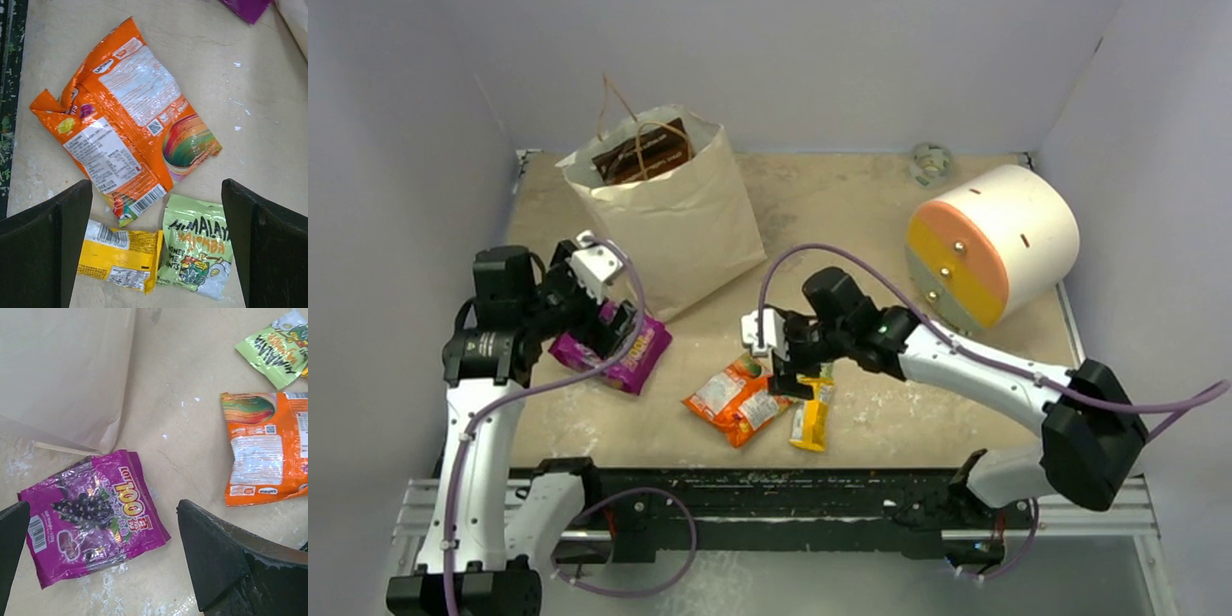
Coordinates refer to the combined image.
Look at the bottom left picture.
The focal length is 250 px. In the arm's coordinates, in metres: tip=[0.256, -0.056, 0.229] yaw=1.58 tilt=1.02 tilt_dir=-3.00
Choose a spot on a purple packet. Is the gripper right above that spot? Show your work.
Purple packet: pixel (91, 516)
Where the gripper would land: (135, 507)
Offset right in the image: about -0.055 m
Offset up in the image: about -0.011 m
Image right, in the arm's axes = (cos(yaw), sin(yaw)) = (cos(1.58), sin(1.58)) = (-0.009, 1.000)
Image up, in the arm's axes = (-sin(yaw), cos(yaw)) = (-1.000, -0.009)
Move = offset right * image right + offset up * image up = -0.055 * (-0.009, 1.000) + (-0.011) * (-1.000, -0.009) = (0.011, -0.055) m
Target = tip + move = (0.256, -0.056) + (0.011, -0.055) = (0.267, -0.111) m
Length of the move = sqrt(0.011^2 + (-0.055)^2) = 0.056 m
Lined up (within 0.02 m)? 0.056 >= 0.02, so no
